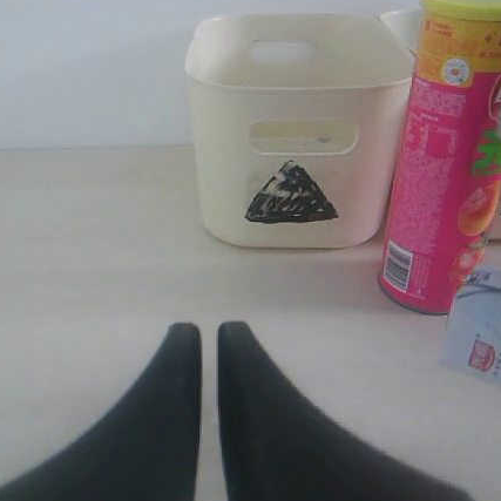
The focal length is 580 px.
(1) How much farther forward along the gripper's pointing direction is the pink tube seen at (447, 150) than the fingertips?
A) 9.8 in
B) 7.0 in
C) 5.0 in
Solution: A
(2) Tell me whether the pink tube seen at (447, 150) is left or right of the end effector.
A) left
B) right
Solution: B
